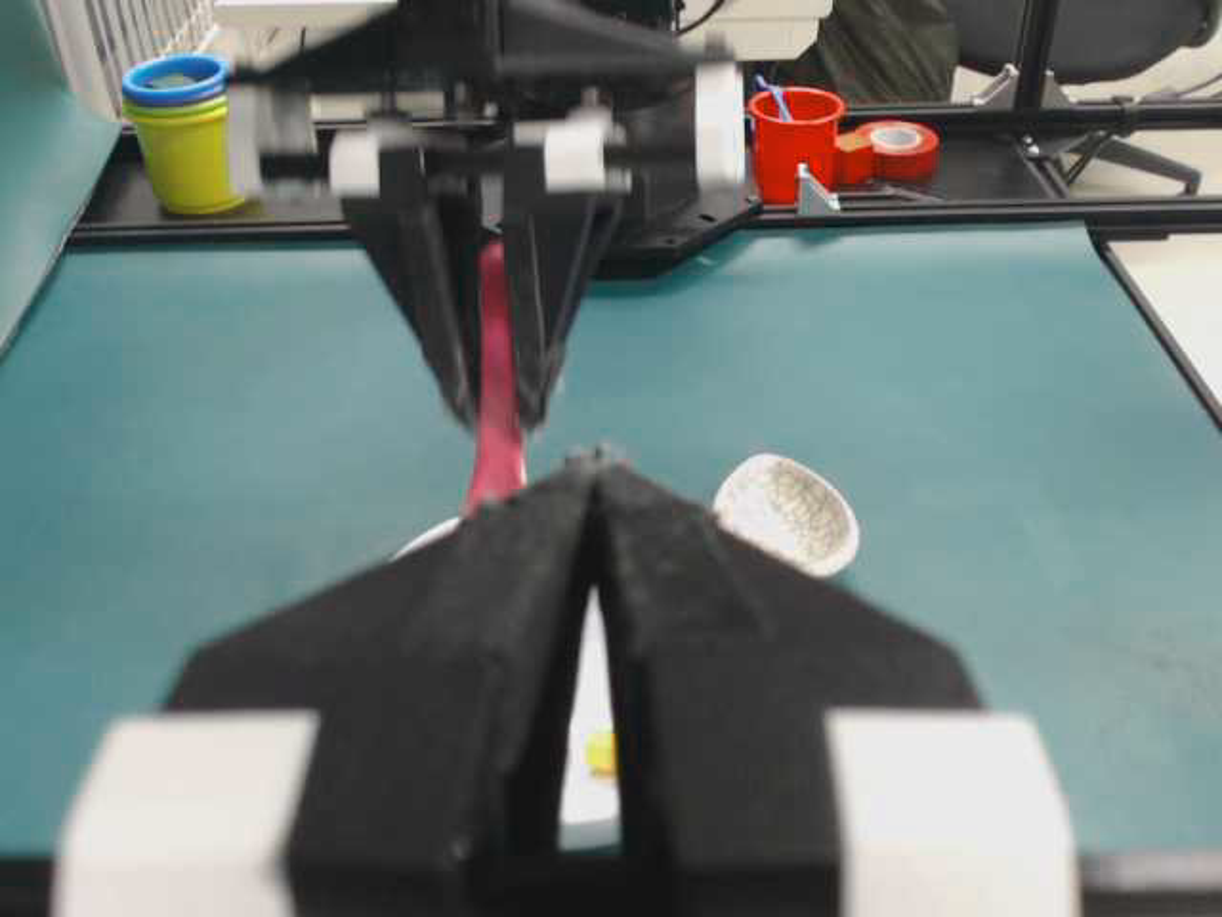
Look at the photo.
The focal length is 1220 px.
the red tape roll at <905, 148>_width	5 cm
